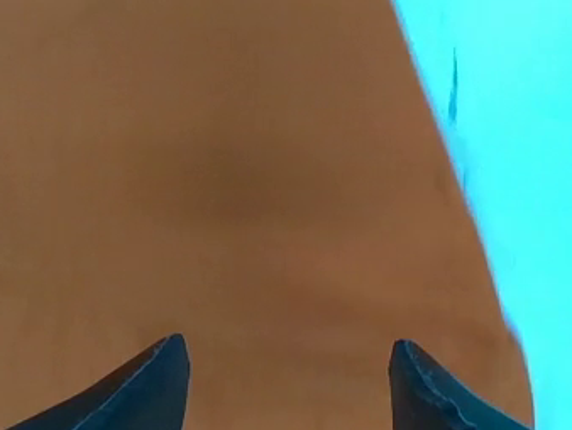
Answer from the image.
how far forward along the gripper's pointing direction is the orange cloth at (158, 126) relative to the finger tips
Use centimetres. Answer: 8.8 cm
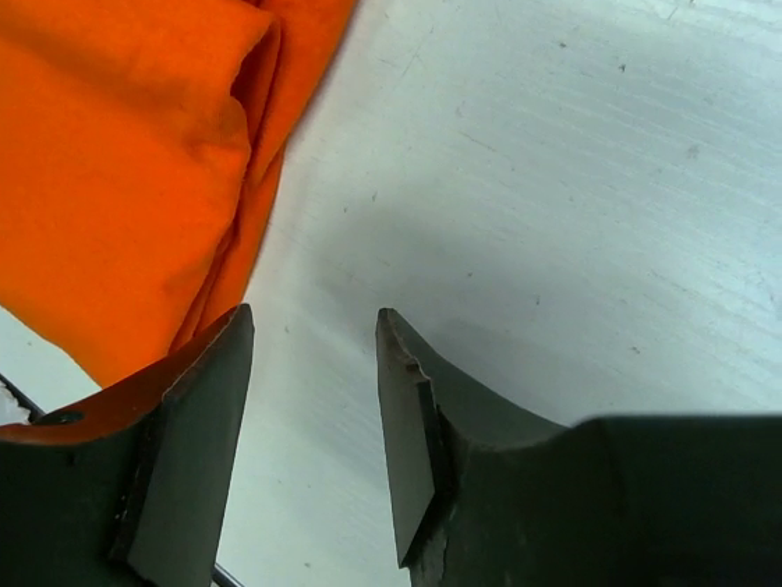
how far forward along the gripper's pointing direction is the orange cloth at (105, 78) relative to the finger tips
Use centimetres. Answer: 6.4 cm
